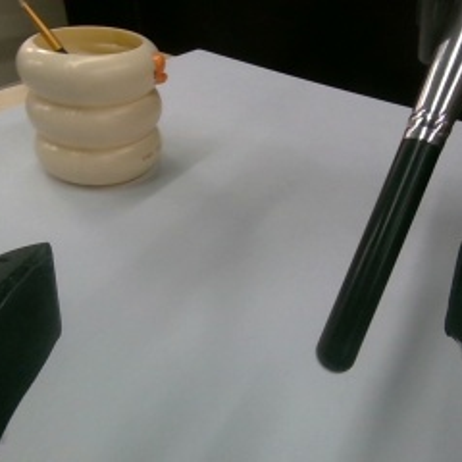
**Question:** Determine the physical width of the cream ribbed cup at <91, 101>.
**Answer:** approx. 9.8 centimetres

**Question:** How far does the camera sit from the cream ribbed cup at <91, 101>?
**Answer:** approx. 28.4 centimetres

